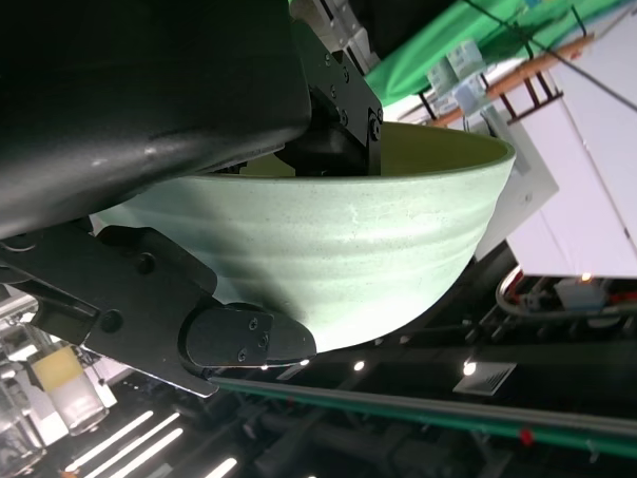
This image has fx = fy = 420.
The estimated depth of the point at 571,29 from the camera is 1.04 metres.
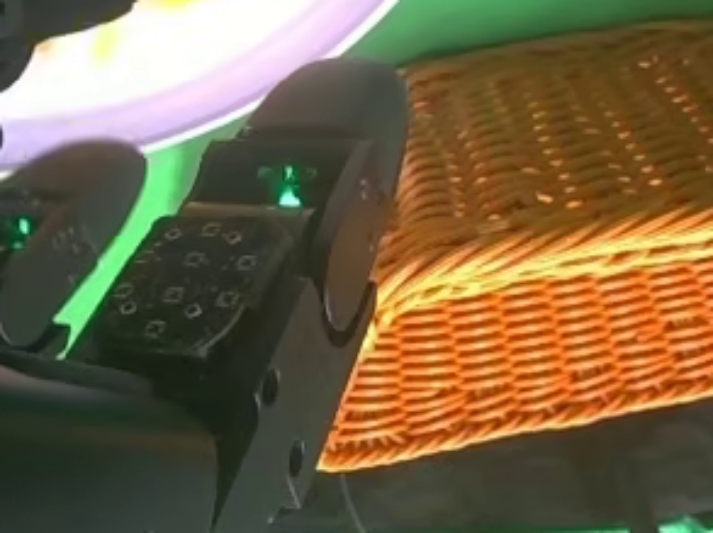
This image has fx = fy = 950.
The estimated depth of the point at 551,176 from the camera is 0.27 metres.
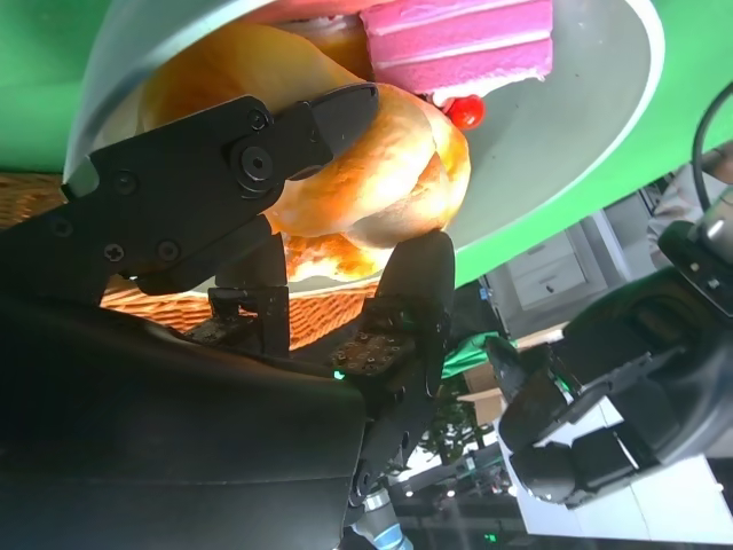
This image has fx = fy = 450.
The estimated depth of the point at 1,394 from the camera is 0.04 metres.
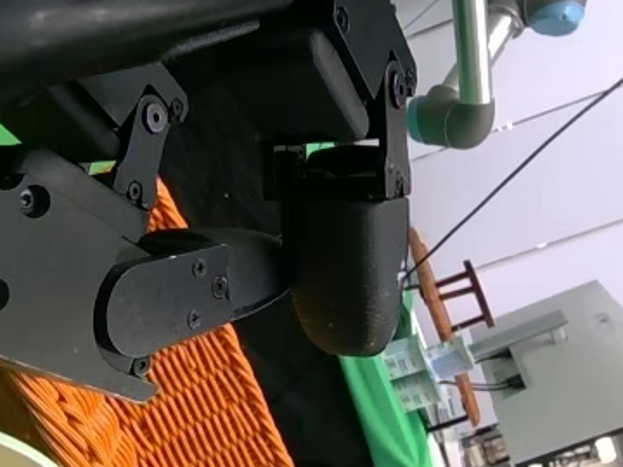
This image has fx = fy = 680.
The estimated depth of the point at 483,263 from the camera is 2.16 metres.
